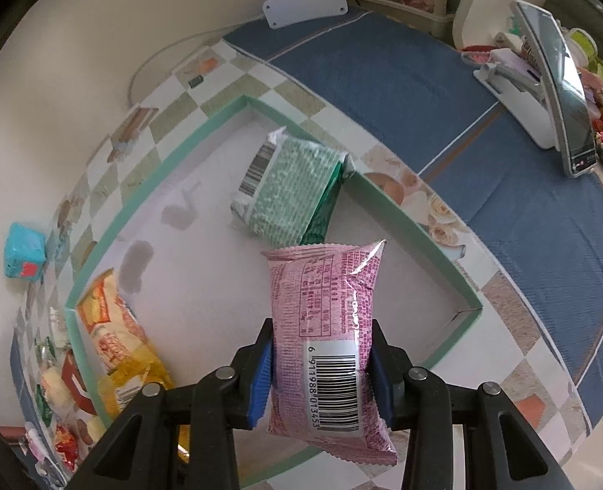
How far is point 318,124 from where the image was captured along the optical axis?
192 mm

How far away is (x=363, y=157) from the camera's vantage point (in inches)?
6.85

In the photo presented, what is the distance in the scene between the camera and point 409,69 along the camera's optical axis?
0.632ft

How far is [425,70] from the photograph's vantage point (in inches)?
7.45

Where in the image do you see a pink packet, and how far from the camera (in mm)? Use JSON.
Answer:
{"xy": [329, 346], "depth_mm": 89}

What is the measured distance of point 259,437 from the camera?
0.135 metres

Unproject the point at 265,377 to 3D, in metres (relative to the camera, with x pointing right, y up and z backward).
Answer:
(-0.014, -0.048, -0.084)

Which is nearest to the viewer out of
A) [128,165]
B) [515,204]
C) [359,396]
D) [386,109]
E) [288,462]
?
[359,396]

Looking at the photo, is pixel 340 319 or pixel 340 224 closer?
pixel 340 319

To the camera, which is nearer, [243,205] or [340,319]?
[340,319]

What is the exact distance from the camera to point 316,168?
0.129 metres

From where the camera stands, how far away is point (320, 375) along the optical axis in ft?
0.280

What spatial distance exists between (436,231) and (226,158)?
0.566 feet

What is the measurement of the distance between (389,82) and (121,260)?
307mm

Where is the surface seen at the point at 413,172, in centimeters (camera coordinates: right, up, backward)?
(7.8, 5.1, -16.1)

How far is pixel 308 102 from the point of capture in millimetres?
203

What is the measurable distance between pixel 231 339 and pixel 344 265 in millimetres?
102

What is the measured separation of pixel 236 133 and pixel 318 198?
0.418 feet
